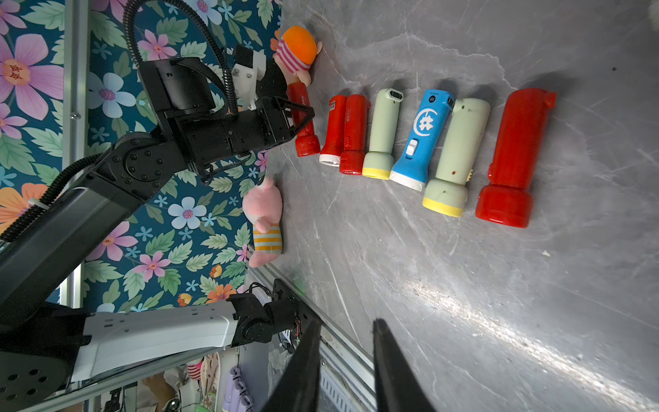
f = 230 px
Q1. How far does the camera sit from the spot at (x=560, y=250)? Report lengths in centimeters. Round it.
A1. roughly 22 cm

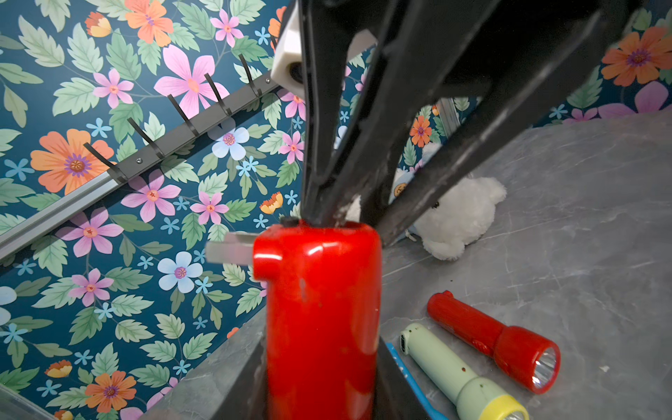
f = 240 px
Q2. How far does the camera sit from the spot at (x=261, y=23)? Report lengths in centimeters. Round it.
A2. roughly 51 cm

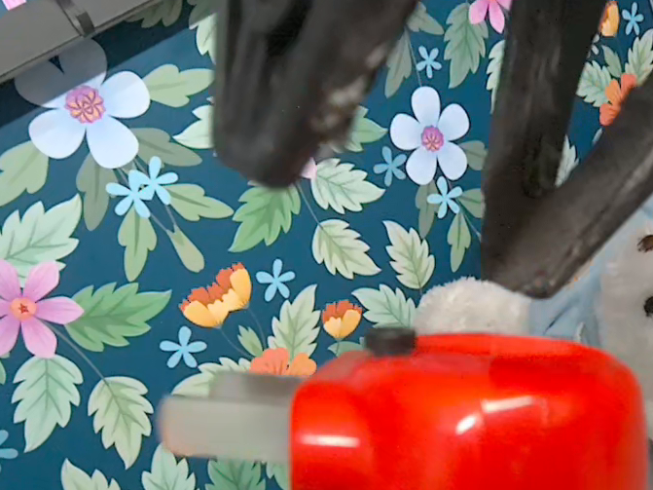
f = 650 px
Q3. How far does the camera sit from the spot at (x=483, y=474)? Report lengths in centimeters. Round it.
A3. roughly 6 cm

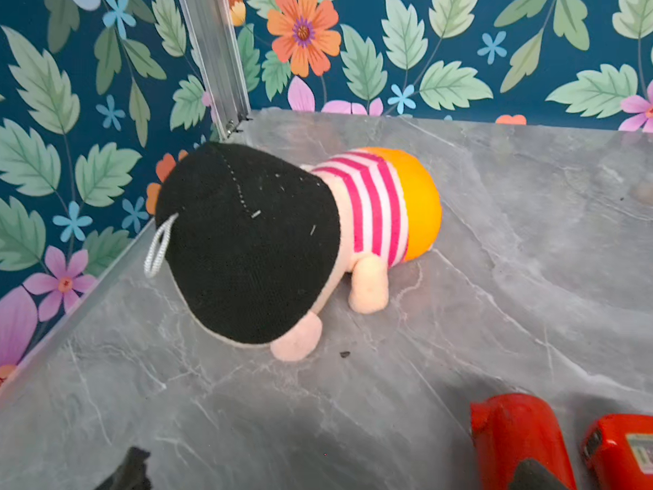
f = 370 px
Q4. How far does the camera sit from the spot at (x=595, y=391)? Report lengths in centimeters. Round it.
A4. roughly 19 cm

